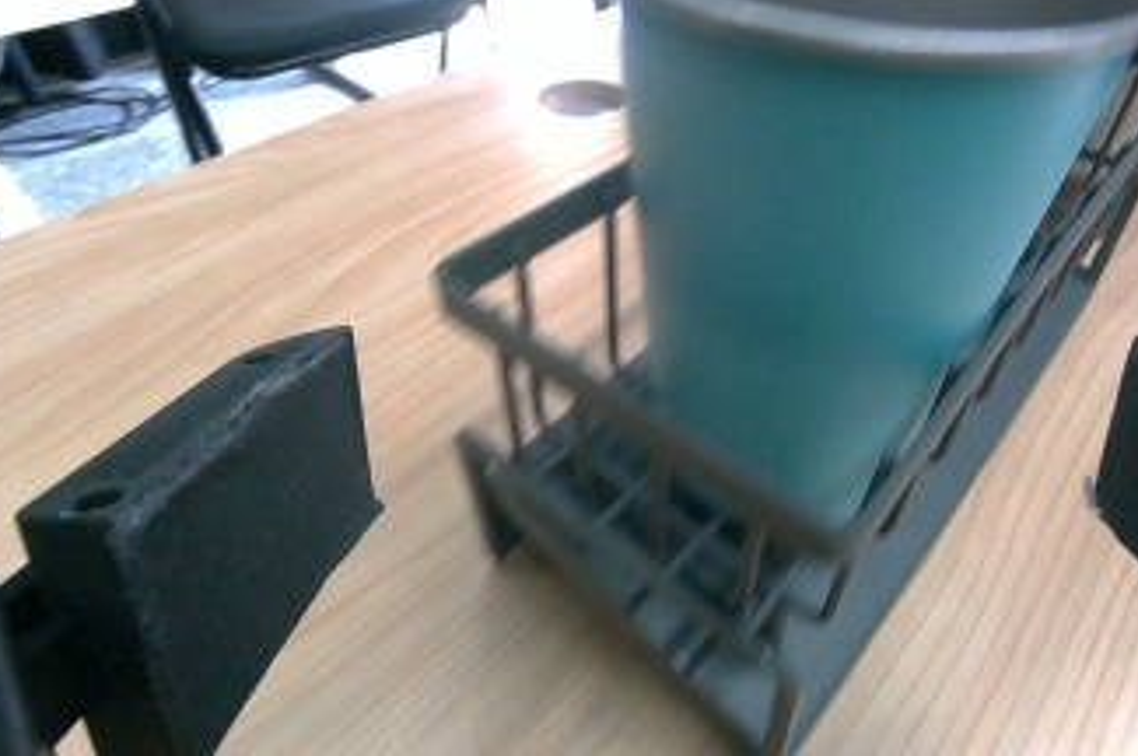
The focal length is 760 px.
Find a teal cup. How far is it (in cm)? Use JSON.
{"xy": [877, 61], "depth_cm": 8.5}
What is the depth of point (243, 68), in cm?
91.3
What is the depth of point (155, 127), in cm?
163.0
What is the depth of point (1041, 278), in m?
0.151
